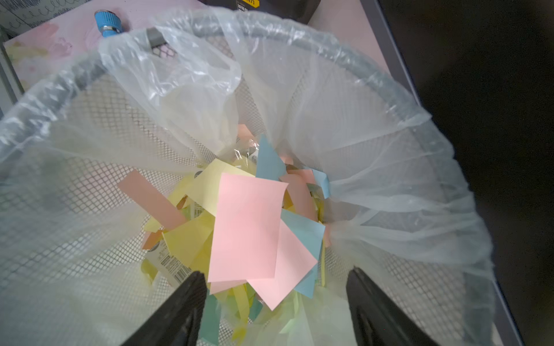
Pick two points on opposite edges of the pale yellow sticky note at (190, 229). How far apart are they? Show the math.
True size ≈ 4.7 cm
Endpoints: (172, 255), (203, 212)
Apparent size = √((203 - 172)² + (255 - 212)²) = 53 px
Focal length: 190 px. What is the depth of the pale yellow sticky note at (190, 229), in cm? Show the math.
Depth = focal length · true size / apparent size = 190 · 4.7 / 53 = 16.8 cm
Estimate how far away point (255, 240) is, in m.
0.151
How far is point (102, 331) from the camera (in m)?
0.123
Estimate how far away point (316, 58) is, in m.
0.105
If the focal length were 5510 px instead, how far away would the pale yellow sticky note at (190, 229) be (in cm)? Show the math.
Depth = focal length · true size / apparent size = 5510 · 4.7 / 53 = 488.6 cm
